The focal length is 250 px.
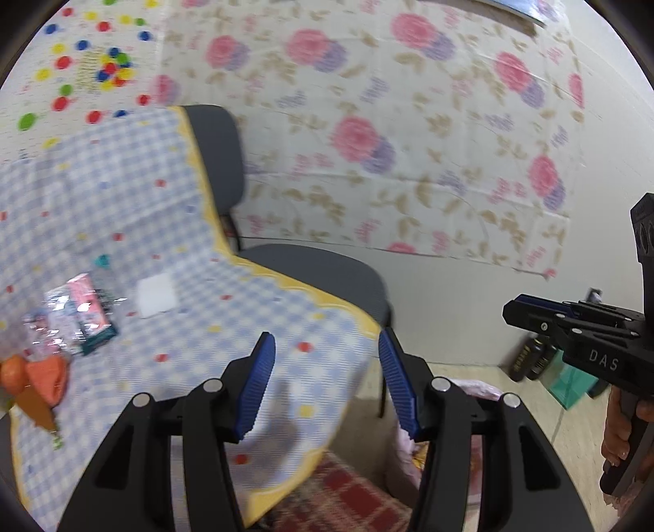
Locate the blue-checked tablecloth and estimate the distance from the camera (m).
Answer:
(245, 319), 0.322 m

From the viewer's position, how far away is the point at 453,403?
0.064 m

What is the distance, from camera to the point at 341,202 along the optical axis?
0.603 metres

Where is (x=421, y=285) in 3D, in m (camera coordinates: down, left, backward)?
(0.027, -0.263, -0.665)

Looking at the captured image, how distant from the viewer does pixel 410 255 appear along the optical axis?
0.629m

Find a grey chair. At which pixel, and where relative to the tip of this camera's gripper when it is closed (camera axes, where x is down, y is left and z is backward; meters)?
(311, 270), offset (-0.044, 0.025, -0.296)

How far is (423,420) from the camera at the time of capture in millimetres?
64

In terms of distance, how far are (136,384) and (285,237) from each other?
1.793 ft

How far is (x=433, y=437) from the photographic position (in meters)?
0.060

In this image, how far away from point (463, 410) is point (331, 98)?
0.612 meters

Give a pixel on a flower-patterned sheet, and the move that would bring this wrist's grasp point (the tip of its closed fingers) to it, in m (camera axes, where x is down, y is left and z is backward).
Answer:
(408,143), offset (-0.334, -0.186, -0.362)

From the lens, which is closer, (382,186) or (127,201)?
(127,201)

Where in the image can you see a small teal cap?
(101, 260)

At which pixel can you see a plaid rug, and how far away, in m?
(327,491), 0.212 m

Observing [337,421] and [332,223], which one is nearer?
[337,421]

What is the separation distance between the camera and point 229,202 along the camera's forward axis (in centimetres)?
50.6

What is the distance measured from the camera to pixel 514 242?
0.533 metres

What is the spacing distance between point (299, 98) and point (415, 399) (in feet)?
2.066

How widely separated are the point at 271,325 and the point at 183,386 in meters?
0.136

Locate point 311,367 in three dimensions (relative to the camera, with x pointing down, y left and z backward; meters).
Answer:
(0.097, 0.016, -0.258)

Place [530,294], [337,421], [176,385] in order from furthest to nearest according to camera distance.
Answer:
[530,294]
[337,421]
[176,385]

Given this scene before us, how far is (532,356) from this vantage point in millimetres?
607
